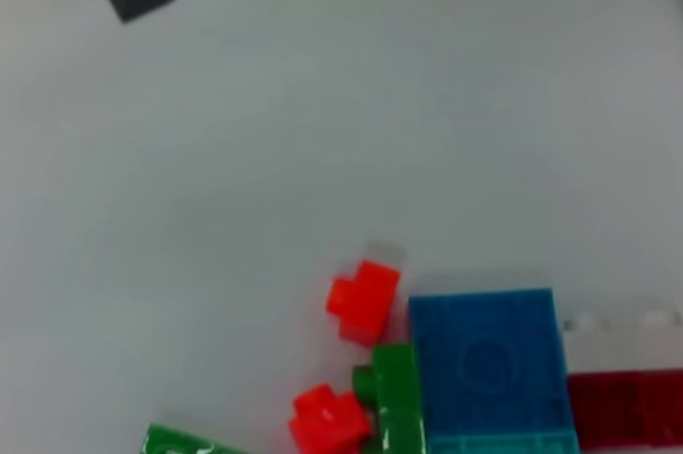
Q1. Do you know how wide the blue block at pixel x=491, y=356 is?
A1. about 31 millimetres

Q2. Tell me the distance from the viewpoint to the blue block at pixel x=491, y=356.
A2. about 197 millimetres

